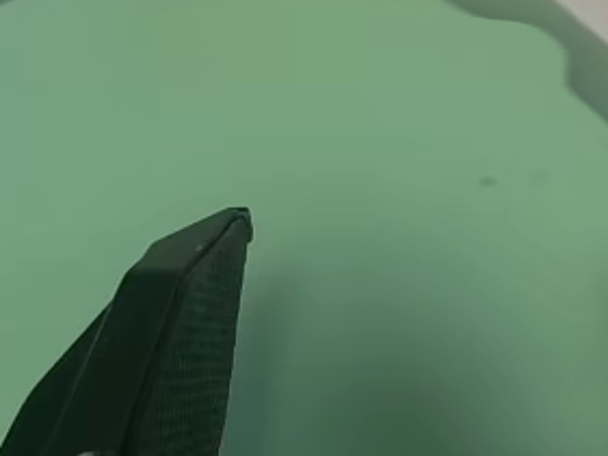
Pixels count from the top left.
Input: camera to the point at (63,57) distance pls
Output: About 0.251 m
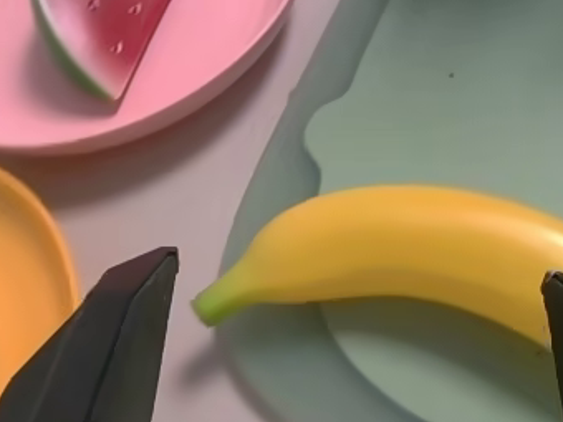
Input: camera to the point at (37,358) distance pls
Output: About 0.088 m
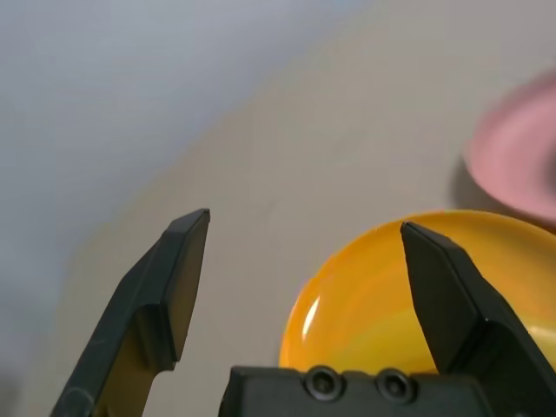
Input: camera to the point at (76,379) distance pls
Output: About 0.062 m
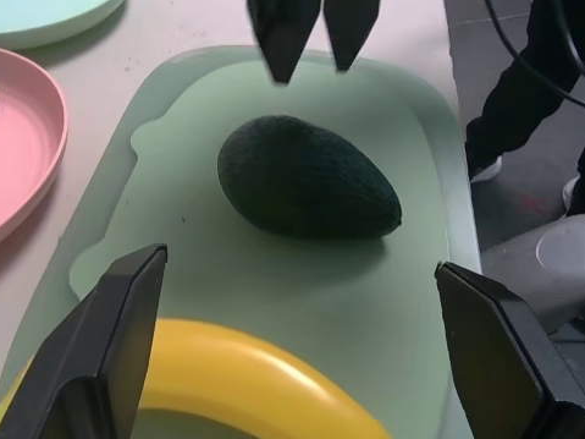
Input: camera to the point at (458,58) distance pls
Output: About 1.830 m
